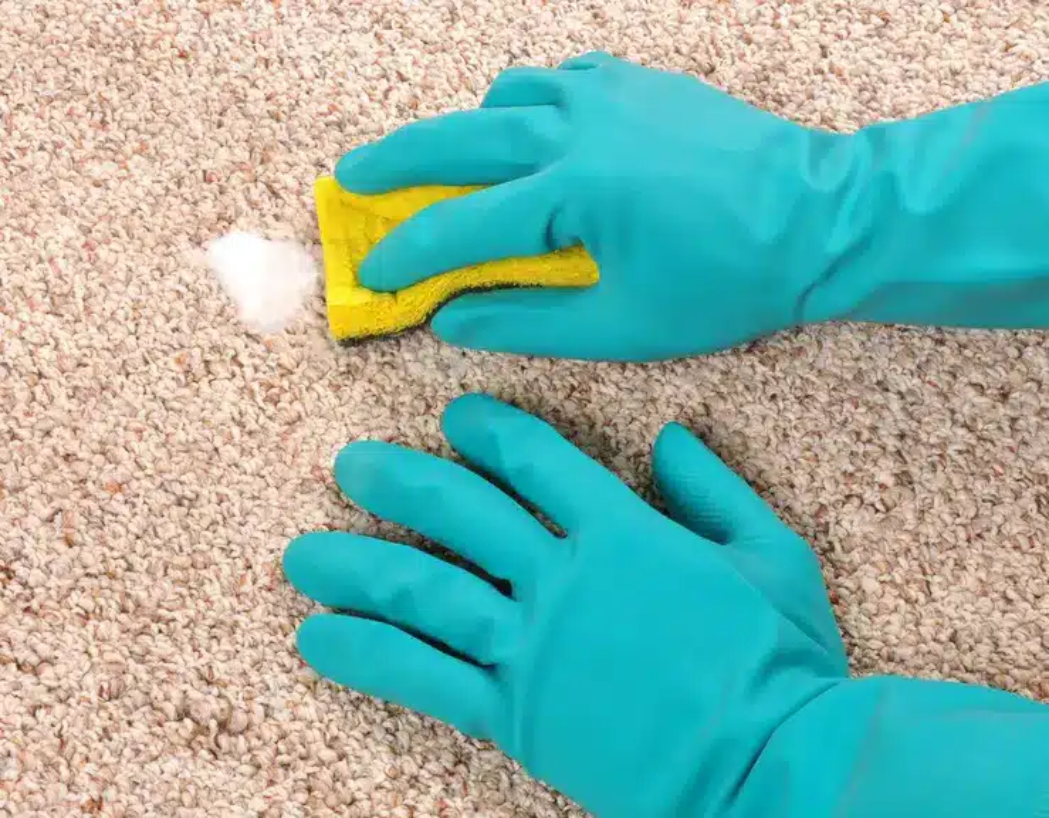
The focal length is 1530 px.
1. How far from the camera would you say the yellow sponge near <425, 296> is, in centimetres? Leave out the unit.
55.0
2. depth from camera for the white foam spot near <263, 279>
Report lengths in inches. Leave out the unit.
22.4
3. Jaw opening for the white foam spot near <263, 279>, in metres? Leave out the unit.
0.041
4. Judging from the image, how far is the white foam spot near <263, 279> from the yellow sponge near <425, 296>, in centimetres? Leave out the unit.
6.4
